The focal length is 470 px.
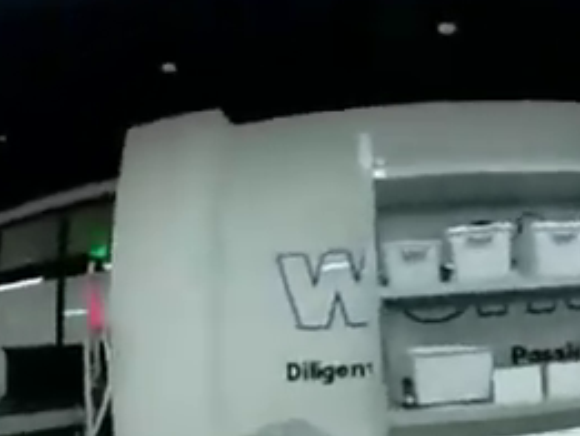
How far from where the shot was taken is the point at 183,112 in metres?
3.253

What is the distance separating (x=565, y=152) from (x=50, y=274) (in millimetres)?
3875

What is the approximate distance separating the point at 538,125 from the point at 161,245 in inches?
97.88

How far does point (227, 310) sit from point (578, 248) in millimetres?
1923

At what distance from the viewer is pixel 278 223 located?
2849mm

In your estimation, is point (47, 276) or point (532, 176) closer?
point (532, 176)

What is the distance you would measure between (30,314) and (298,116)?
2.630m

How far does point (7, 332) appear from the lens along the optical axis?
3438 millimetres

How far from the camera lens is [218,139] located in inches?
118.24

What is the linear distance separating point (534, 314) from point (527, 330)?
0.100m

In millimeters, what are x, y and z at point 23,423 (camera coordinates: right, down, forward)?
(-1439, 934, 1989)

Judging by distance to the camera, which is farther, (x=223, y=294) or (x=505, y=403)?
(x=223, y=294)

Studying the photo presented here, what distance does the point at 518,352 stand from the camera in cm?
230.4

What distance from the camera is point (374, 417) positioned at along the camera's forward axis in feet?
7.771

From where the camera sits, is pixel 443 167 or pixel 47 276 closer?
pixel 443 167

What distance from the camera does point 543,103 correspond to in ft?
9.213

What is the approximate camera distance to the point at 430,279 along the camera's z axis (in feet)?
6.966

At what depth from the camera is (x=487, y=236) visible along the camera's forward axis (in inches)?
76.96

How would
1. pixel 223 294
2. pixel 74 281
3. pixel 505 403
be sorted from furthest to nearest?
pixel 74 281 > pixel 223 294 > pixel 505 403

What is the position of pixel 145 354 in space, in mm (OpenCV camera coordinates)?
(-866, 745, 2582)

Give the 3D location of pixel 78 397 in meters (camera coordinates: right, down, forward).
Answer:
(-1.375, 1.017, 2.599)

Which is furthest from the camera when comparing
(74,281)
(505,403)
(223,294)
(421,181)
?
(74,281)

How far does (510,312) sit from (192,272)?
1837mm
